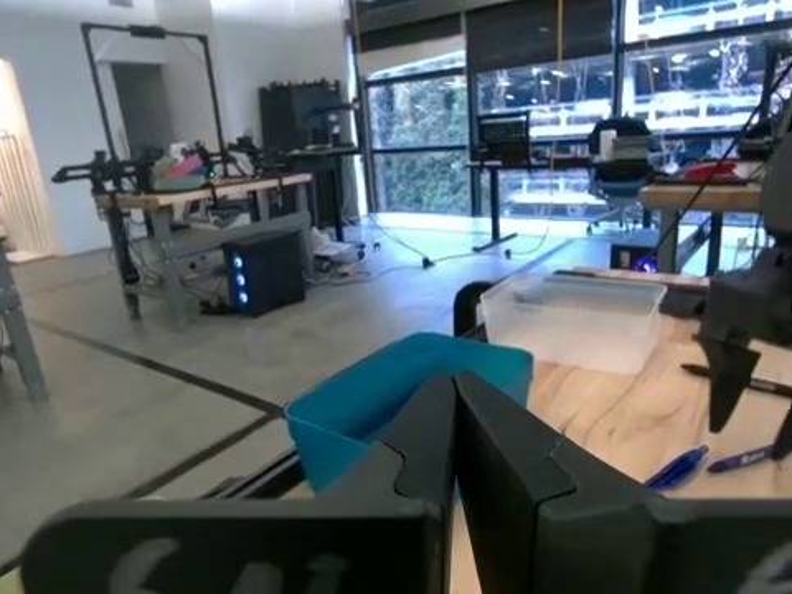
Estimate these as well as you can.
In this image, is the blue pen near 754,456 less than 0.32 metres from the tips of the fingers?
(1) No (2) Yes
1
